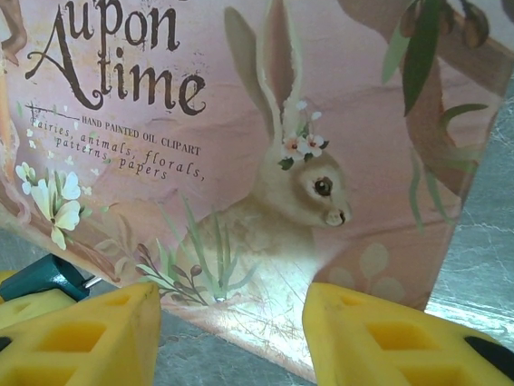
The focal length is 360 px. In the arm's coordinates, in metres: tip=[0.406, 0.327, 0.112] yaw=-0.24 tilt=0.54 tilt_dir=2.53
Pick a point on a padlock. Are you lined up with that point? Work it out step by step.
Padlock: pixel (42, 277)
Where the gripper would land: (243, 289)
Offset right in the image: about -0.090 m
Offset up in the image: about -0.023 m (as if seen from straight overhead; perspective puts the point's pixel above the landing spot)
Image right, in the arm's axes = (cos(yaw), sin(yaw)) = (cos(-0.24), sin(-0.24)) = (0.971, -0.238)
Image up, in the arm's axes = (-sin(yaw), cos(yaw)) = (0.238, 0.971)
Move = offset right * image right + offset up * image up = -0.090 * (0.971, -0.238) + (-0.023) * (0.238, 0.971) = (-0.093, -0.001) m
Goal = tip + move = (0.406, 0.327) + (-0.093, -0.001) = (0.313, 0.326) m
Distance to move = sqrt((-0.093)^2 + (-0.001)^2) = 0.093 m
Lined up (within 0.02 m)? 0.093 >= 0.02, so no
